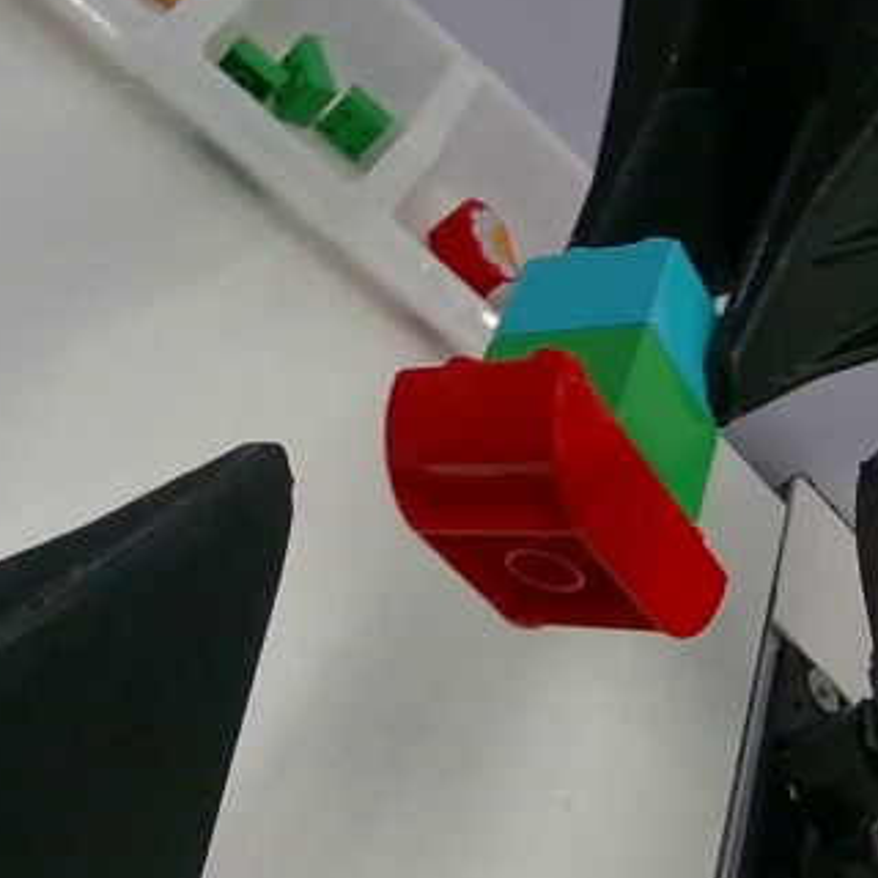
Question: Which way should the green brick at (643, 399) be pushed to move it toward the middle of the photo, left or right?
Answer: left

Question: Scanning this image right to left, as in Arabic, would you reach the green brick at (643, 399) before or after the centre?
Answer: before

